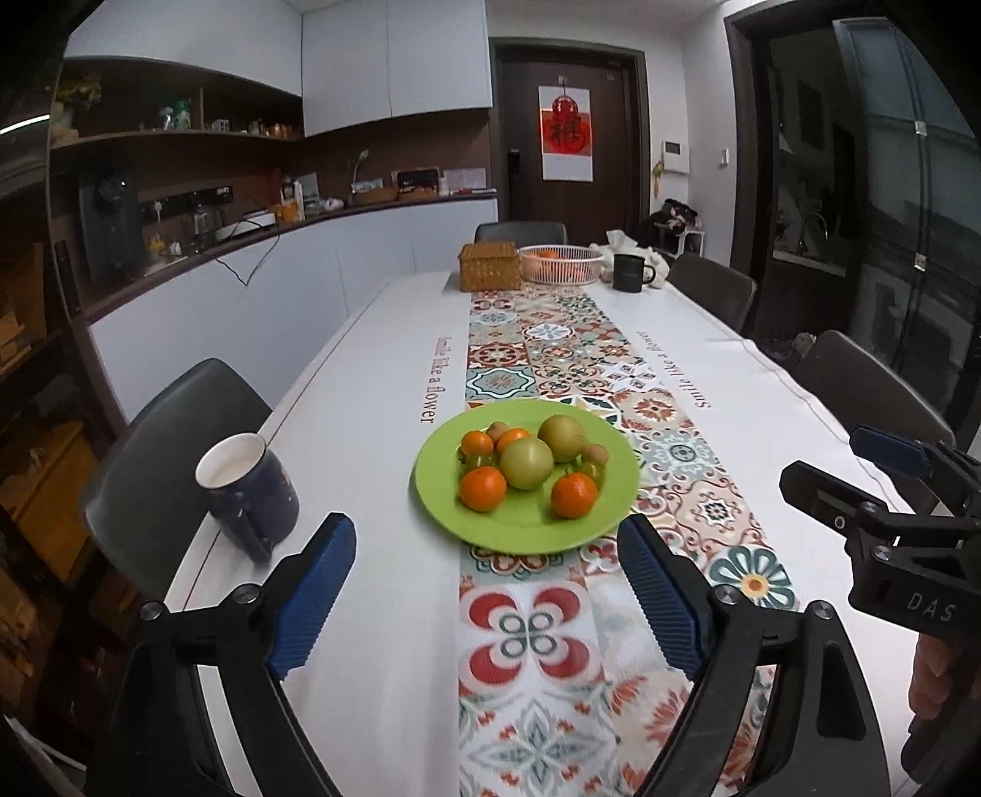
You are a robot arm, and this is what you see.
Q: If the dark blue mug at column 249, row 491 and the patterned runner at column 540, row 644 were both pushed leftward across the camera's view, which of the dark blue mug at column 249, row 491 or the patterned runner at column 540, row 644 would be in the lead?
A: the dark blue mug
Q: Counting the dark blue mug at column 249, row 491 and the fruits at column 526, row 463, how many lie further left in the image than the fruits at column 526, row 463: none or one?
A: one
